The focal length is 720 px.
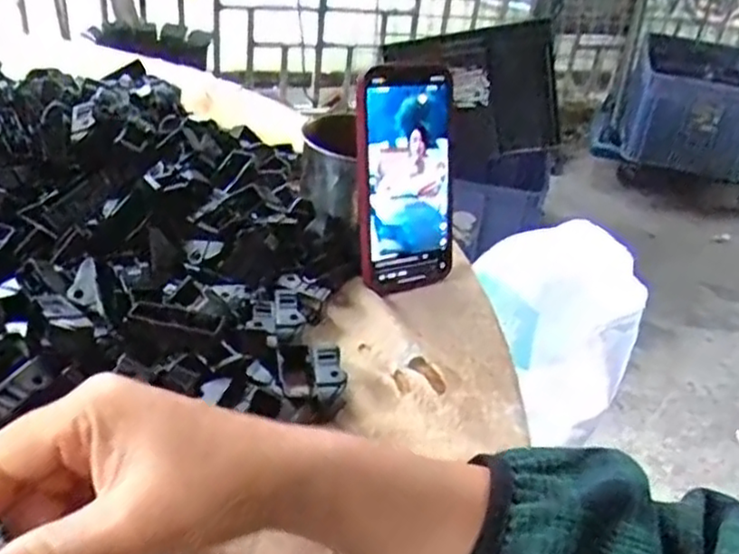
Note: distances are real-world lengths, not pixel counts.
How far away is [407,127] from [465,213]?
1518mm

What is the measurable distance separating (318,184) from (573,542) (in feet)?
1.147

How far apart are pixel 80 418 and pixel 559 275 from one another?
844mm

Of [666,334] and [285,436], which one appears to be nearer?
[285,436]

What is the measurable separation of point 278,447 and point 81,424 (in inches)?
2.57

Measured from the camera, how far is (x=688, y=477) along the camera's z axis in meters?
1.576

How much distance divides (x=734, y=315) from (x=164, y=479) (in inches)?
90.68

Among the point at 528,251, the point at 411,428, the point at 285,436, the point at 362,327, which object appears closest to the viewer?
the point at 285,436

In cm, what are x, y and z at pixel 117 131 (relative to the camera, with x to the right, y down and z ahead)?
(-18.9, -10.9, 54.2)

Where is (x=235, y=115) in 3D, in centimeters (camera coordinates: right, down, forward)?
(-14.8, -17.8, 79.3)

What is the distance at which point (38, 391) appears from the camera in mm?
357

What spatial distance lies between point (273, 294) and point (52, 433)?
9.97 inches

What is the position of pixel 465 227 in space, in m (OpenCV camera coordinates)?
(0.274, -0.140, 2.048)

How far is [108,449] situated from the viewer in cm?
23.7

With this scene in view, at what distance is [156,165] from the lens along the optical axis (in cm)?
54.3

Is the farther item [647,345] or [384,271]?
[647,345]

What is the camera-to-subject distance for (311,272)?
527mm

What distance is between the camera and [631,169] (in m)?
2.740

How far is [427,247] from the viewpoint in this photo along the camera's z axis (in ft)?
1.823

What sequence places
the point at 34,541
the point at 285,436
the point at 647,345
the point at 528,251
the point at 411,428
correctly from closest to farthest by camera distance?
the point at 34,541 < the point at 285,436 < the point at 411,428 < the point at 528,251 < the point at 647,345

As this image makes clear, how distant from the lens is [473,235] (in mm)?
2059

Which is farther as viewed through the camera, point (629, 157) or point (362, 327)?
point (629, 157)

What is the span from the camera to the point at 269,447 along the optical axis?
0.248 meters
